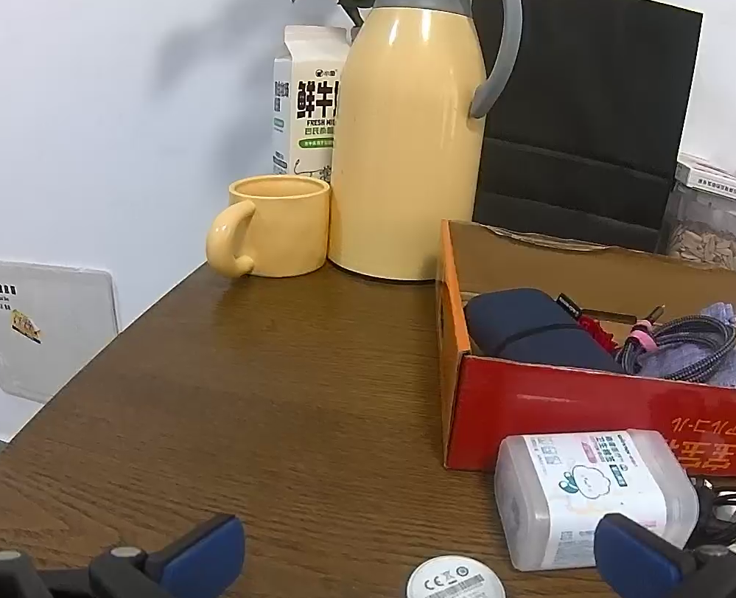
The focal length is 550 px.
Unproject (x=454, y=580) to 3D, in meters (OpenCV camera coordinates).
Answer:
(0.035, 0.115, 0.203)

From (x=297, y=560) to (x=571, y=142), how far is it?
0.519 m

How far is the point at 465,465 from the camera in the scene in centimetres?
27.8

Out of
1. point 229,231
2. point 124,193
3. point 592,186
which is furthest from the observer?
point 124,193

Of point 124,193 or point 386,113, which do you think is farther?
point 124,193

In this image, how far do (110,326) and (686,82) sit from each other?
3.188 ft

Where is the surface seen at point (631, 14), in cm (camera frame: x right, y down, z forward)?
(27.3, -32.3, 49.4)

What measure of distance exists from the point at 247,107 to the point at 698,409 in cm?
69.3

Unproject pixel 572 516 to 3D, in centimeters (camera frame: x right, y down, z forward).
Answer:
(8.3, 8.7, 19.9)

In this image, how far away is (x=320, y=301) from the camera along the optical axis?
0.466 meters

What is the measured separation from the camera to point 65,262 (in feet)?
3.021

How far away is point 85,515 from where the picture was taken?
0.234m

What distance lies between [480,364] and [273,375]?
161mm

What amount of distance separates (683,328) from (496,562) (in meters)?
0.228

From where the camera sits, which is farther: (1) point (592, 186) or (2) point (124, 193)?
(2) point (124, 193)

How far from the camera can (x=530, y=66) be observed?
0.551 m

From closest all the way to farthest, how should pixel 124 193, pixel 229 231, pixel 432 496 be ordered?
1. pixel 432 496
2. pixel 229 231
3. pixel 124 193

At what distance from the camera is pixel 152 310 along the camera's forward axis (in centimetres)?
43.7

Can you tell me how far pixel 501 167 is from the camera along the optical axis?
59.4 cm

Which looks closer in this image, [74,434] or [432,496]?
[432,496]

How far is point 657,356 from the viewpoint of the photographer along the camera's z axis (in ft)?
1.136

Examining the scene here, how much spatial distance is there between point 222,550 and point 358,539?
131mm

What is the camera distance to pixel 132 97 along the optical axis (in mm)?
773
